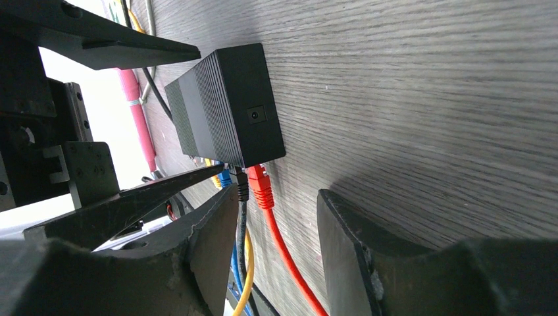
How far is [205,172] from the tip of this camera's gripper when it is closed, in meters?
0.068

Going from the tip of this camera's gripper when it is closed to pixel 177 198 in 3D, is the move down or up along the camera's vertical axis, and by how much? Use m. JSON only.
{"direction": "down", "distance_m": 0.058}

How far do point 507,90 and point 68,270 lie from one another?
0.326 ft

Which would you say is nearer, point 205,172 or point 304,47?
point 304,47

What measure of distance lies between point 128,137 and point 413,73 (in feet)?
2.769

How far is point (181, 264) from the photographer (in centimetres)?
6.7

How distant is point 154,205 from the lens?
0.174 m

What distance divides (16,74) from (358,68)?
15.8 cm

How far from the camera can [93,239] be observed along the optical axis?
0.140m

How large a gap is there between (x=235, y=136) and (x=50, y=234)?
3.70 inches

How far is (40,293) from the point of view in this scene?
0.032m

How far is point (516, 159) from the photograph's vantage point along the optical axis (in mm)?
76

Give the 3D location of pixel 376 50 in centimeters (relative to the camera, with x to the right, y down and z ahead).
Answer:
(3.4, -3.9, 10.2)

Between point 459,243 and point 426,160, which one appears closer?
point 459,243

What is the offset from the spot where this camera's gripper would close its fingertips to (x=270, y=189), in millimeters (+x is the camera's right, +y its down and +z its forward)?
(-4, 3, 34)

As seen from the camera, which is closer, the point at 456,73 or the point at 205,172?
the point at 456,73

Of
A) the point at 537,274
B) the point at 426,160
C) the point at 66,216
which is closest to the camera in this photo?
the point at 537,274

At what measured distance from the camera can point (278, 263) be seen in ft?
0.757

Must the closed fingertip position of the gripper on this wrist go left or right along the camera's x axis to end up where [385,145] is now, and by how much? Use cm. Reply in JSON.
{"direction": "right", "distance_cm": 4.4}

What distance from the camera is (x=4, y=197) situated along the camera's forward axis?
0.427 feet

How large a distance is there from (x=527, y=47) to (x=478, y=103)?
0.017 metres

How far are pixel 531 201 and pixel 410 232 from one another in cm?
4.3

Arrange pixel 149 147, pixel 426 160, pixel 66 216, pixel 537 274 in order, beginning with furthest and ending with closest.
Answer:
pixel 149 147
pixel 66 216
pixel 426 160
pixel 537 274

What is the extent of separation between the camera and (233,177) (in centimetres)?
20.8

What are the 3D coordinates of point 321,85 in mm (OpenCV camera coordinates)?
(19, -34, 130)

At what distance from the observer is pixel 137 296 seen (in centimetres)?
5.3

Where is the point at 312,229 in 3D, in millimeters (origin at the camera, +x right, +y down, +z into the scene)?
(20, 43, 173)
